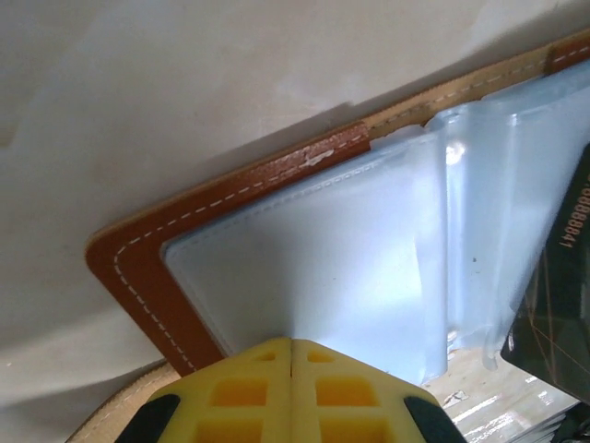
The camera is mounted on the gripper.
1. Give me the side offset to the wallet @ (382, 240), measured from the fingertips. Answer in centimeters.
right: 2.1
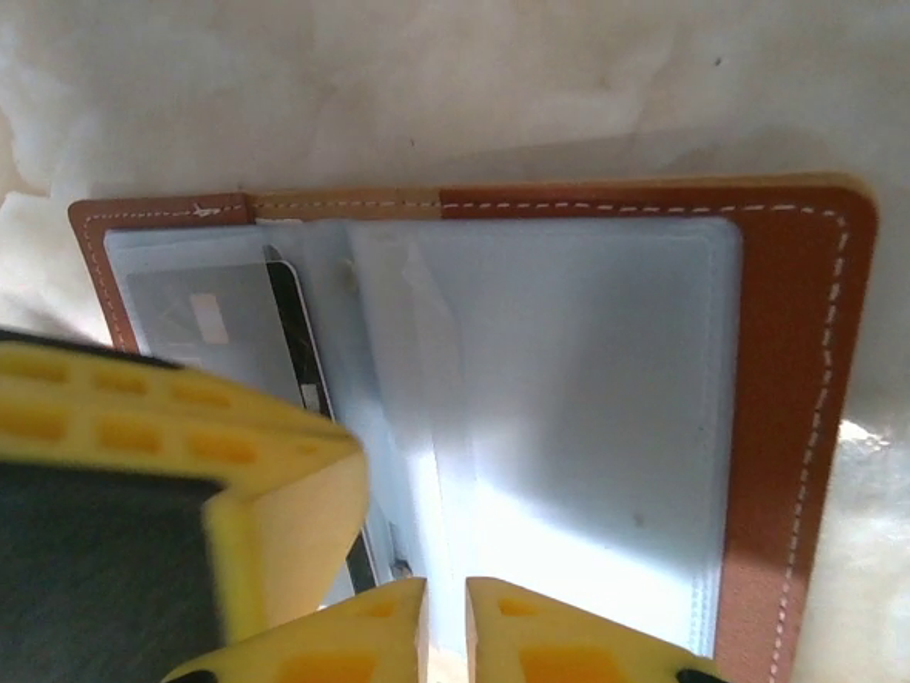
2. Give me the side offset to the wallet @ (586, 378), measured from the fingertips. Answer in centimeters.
right: 2.3
